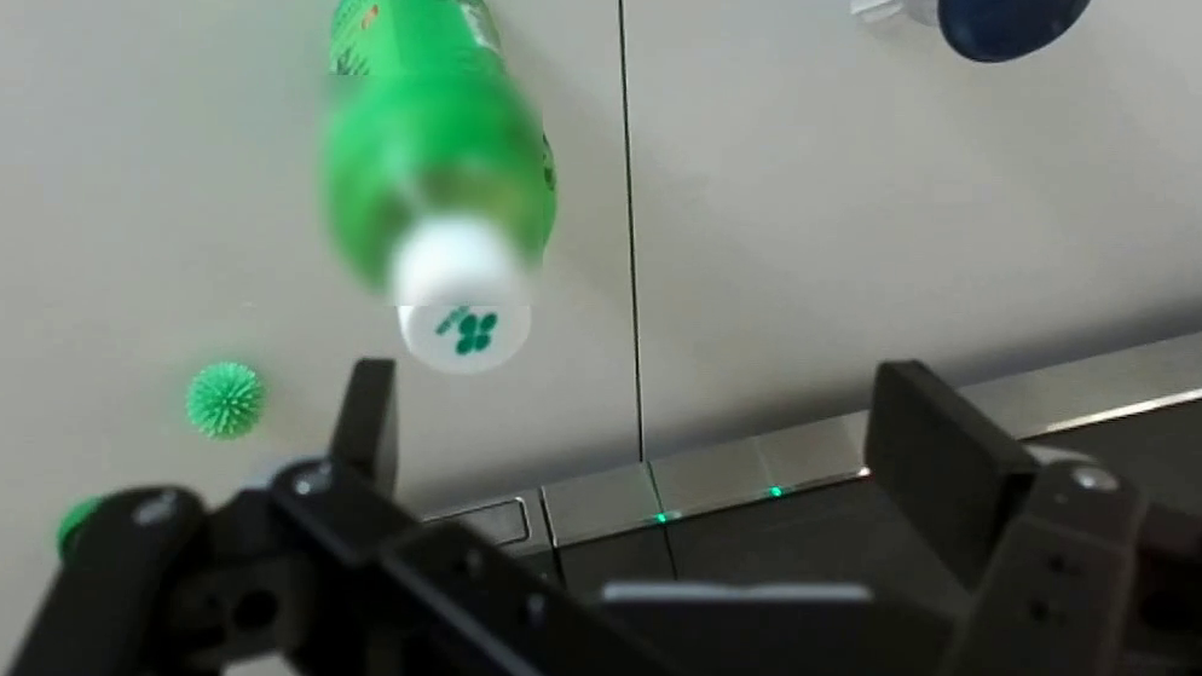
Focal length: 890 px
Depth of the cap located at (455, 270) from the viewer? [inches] 7.6 inches
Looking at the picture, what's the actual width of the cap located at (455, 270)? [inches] 1.2 inches
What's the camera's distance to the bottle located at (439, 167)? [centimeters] 21.4 centimeters
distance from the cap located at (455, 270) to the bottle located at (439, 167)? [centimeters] 3.4 centimeters
